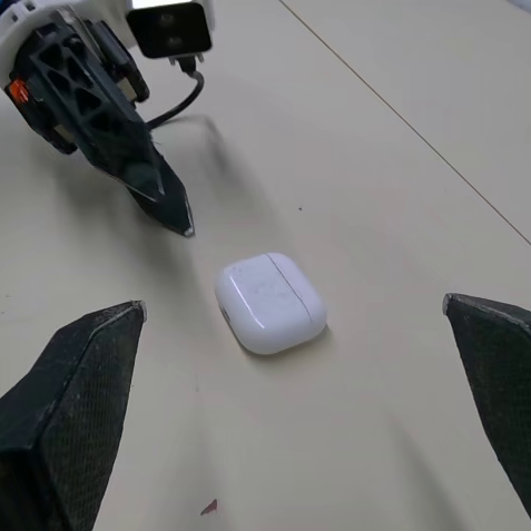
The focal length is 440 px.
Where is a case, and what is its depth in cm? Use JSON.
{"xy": [271, 302], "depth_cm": 21.6}
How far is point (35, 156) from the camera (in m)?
0.306
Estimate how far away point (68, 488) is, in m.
0.064
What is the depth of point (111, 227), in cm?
26.3
